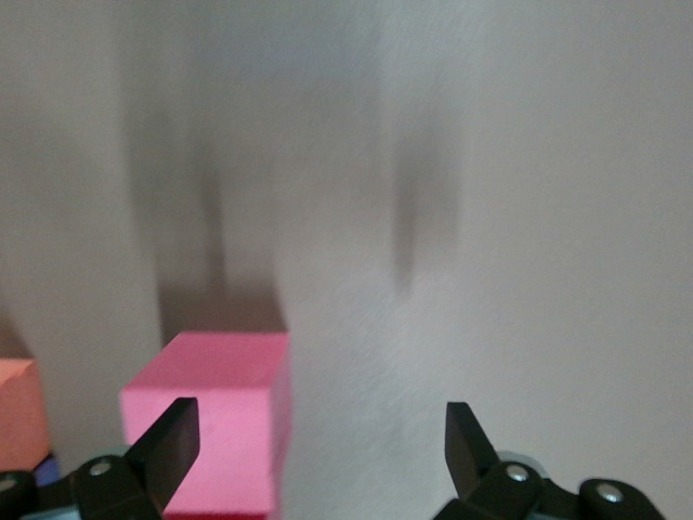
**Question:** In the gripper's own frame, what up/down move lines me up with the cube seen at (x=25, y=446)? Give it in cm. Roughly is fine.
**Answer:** The gripper should go 4 cm down.

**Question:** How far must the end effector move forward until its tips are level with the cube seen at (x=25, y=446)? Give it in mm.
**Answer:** Still 55 mm.

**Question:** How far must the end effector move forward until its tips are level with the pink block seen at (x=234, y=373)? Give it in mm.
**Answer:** Still 14 mm.

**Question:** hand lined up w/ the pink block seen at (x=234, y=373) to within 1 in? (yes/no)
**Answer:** no

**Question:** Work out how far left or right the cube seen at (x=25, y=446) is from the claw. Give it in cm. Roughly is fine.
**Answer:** Maybe 16 cm left.

